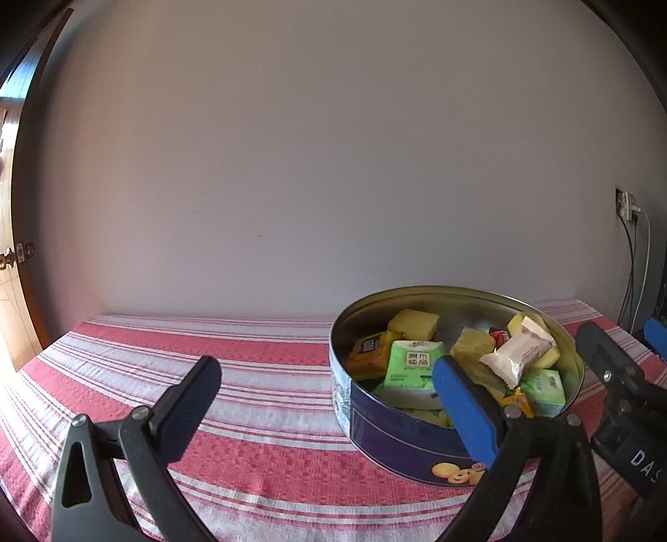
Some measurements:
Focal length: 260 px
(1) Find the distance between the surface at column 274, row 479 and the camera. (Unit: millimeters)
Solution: 153 mm
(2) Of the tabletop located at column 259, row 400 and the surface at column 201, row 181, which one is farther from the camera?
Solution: the surface at column 201, row 181
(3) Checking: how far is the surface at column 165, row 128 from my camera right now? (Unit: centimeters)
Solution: 28.2 cm
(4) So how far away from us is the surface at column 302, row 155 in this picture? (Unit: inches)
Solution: 11.5 in
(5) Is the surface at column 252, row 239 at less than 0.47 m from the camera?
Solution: yes
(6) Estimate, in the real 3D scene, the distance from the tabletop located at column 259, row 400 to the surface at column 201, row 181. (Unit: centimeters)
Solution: 29.5 cm
